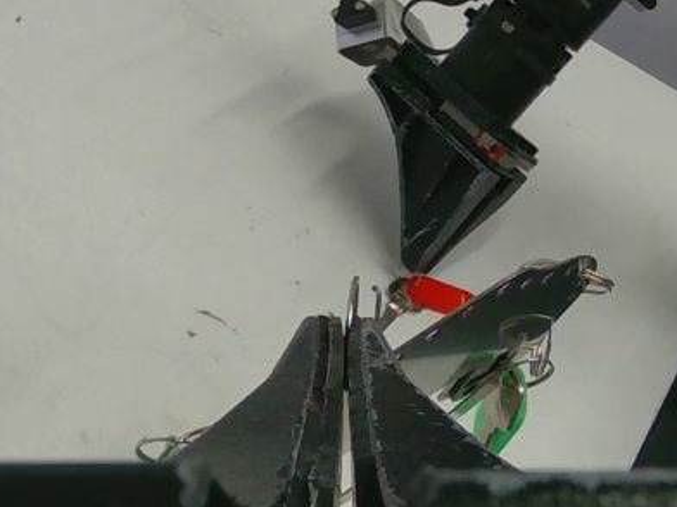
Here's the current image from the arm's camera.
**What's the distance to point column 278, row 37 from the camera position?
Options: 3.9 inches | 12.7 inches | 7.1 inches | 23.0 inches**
23.0 inches

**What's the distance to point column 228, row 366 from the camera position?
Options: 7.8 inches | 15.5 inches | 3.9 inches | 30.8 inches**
15.5 inches

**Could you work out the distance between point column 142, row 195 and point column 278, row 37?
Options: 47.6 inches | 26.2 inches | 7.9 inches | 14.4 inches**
7.9 inches

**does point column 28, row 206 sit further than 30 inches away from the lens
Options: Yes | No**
No

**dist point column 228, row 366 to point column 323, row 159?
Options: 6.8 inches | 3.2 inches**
6.8 inches

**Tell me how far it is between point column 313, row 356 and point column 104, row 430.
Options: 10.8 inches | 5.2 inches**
10.8 inches

